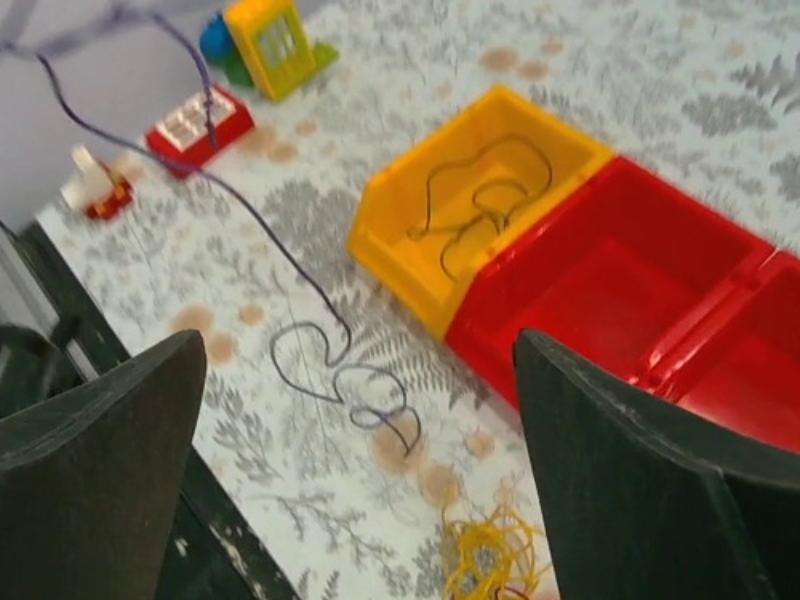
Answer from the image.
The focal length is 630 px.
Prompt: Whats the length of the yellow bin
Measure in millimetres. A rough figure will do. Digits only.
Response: 182

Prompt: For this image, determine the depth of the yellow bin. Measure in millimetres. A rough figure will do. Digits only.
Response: 549

